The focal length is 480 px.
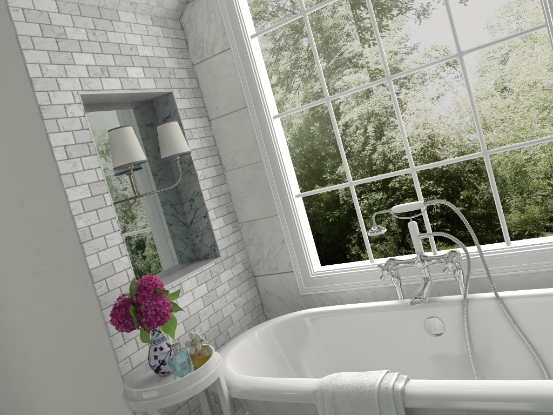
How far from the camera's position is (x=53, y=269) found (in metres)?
2.41

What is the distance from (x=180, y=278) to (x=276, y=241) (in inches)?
28.3

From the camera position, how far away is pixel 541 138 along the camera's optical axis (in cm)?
232

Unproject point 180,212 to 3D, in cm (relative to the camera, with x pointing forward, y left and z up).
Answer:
(311, 62, -16)

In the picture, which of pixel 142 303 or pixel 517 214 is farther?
pixel 517 214

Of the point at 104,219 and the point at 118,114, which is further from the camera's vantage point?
the point at 118,114

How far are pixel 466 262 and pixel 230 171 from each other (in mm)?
1574

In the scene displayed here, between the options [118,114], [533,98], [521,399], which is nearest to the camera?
[521,399]

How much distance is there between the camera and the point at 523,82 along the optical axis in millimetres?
6739

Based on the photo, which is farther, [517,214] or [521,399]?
[517,214]

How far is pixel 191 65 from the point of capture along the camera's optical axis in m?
3.22

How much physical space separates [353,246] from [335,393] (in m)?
6.85

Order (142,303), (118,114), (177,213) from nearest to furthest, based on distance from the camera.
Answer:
(142,303), (118,114), (177,213)

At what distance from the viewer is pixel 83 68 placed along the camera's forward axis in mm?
2474

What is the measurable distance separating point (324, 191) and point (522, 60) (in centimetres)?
521

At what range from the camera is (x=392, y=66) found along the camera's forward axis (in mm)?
7595

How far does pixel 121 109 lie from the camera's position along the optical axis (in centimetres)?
287

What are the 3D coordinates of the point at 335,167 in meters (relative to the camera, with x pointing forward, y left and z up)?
(8.41, -1.04, 0.35)

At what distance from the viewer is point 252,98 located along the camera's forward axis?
3048mm

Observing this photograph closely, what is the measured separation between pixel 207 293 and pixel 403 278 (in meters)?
1.17

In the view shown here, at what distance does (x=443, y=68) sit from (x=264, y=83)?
16.6ft

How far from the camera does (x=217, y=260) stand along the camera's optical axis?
3.03m

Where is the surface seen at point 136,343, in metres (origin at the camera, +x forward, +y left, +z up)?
(2.40, 0.70, -0.78)
